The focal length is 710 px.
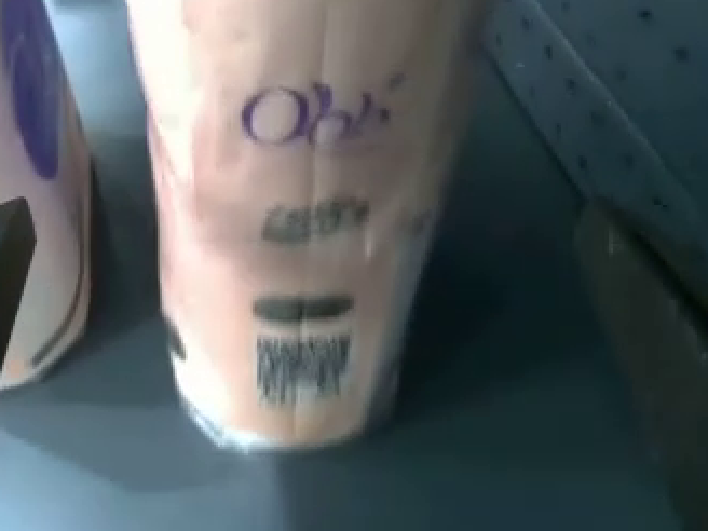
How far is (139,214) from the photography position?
0.316 metres

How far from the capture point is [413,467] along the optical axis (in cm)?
24.0

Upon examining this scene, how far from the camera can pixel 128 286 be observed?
0.287 metres

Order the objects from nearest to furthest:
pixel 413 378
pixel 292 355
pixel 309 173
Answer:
pixel 309 173 < pixel 292 355 < pixel 413 378

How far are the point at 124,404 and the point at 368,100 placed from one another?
15.9 cm

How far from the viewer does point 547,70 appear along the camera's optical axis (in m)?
0.344

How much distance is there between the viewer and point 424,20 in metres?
0.132

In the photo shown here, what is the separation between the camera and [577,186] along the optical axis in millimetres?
324

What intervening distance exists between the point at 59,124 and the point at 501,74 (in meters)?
0.231

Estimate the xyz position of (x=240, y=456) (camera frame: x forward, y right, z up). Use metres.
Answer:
(0.237, -0.039, -0.065)

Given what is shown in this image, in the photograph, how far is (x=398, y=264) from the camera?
192 mm

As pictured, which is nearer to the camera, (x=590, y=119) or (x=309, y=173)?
(x=309, y=173)

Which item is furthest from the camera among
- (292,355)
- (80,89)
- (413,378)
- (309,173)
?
(80,89)

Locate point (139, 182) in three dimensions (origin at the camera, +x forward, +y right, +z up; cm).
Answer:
(33.2, -10.4, 4.0)

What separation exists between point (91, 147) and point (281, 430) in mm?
195

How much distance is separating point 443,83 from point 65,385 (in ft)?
0.594

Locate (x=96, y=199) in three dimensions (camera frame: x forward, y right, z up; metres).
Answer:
(0.320, -0.122, 0.030)

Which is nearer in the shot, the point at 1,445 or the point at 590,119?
the point at 1,445

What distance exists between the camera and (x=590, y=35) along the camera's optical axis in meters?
0.314

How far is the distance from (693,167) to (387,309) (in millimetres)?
123

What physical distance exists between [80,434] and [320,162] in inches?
5.82

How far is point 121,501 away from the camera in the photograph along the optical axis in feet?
0.733

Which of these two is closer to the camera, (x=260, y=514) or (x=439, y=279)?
(x=260, y=514)
